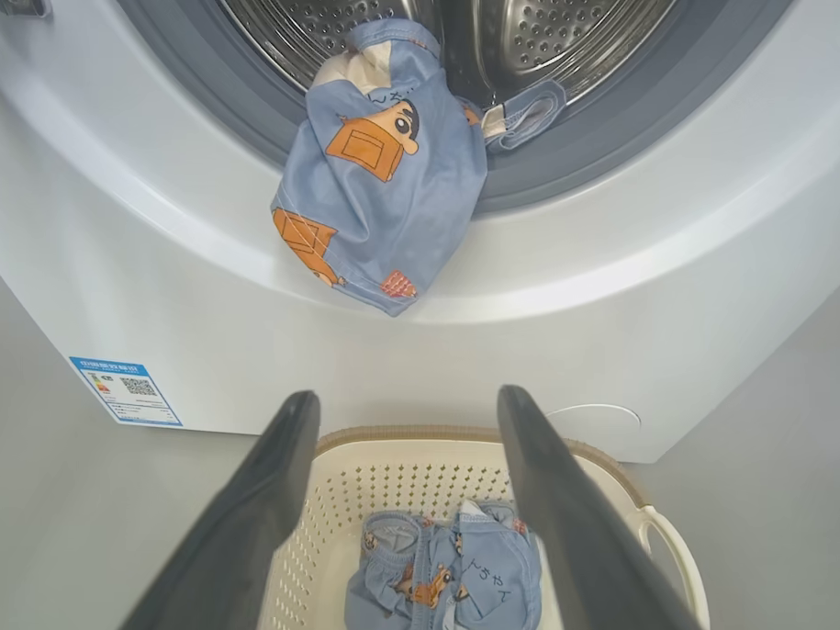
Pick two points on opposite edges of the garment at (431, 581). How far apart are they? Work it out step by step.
Physical span ≈ 15.6 cm
Edges: (350, 581), (539, 581)
Span in pixels = 539 - 350 = 189 px
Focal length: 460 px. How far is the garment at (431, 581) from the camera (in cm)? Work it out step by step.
Distance from the camera = focal length × physical span / span in pixels = 460 × 15.6 / 189 = 38.0 cm
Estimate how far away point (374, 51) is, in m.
0.26
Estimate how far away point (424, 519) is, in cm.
42.0
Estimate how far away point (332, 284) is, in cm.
25.3
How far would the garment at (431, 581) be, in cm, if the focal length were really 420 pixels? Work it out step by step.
Distance from the camera = focal length × physical span / span in pixels = 420 × 15.6 / 189 = 34.7 cm
